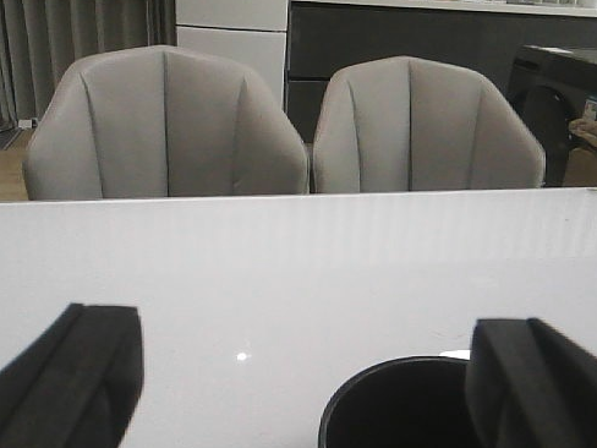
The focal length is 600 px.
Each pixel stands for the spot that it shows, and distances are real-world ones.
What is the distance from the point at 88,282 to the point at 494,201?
63.2cm

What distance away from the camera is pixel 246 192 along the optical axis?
1.149 metres

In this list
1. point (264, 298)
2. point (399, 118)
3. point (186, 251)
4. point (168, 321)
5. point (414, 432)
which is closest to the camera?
point (414, 432)

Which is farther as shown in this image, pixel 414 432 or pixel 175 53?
pixel 175 53

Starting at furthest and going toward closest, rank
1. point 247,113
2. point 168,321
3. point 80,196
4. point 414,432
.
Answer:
point 247,113 → point 80,196 → point 168,321 → point 414,432

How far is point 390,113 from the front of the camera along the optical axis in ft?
4.057

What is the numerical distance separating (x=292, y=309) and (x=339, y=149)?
0.583 meters

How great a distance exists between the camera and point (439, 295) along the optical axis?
0.672 m

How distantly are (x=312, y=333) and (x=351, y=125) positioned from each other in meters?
0.680

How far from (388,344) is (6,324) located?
36.0 centimetres

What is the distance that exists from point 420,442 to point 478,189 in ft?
2.924

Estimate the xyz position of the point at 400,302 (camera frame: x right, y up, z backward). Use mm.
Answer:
(111, -86, -653)

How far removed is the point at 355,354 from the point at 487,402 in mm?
474

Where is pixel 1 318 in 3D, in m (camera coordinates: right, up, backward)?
(-0.282, -0.090, -0.584)

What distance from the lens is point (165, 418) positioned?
1.549 ft

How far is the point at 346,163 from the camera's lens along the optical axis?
3.861 feet

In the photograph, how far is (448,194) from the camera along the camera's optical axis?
3.217ft

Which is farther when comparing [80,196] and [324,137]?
[324,137]

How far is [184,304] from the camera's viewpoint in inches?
24.63

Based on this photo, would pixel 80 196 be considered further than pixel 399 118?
No

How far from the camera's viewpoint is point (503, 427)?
91mm

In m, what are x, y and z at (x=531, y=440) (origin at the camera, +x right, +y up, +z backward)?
(0.032, -0.029, -0.082)

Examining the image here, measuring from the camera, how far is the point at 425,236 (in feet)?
2.679
